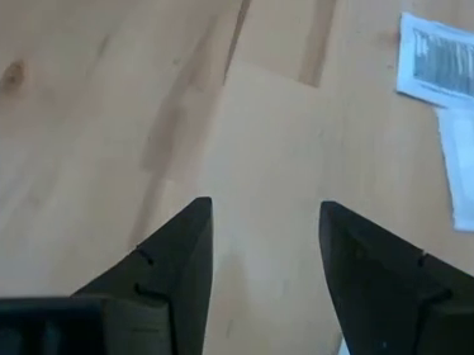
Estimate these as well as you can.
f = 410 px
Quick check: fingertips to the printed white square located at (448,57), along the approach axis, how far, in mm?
123

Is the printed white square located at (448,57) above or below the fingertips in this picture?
above

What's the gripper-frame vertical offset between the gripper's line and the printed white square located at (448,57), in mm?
up by 25

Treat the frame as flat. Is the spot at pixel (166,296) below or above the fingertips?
below

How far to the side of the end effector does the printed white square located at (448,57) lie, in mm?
right by 103

